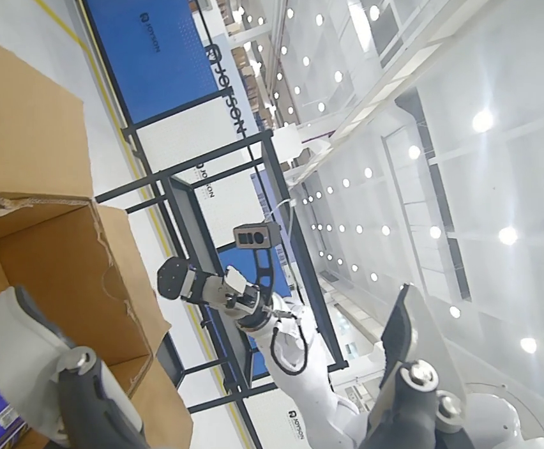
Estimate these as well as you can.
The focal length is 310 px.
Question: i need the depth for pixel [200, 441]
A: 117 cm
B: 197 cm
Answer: B

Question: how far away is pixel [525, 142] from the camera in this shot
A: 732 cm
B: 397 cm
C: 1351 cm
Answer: B

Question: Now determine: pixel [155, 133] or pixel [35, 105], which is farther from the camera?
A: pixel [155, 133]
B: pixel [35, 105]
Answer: A

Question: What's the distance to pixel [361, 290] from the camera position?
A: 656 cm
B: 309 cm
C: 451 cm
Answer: A

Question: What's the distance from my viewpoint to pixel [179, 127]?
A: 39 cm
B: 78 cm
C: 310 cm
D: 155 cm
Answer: C

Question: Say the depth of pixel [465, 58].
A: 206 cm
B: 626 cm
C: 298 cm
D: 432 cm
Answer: D

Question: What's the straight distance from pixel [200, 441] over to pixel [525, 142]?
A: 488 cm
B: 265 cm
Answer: A

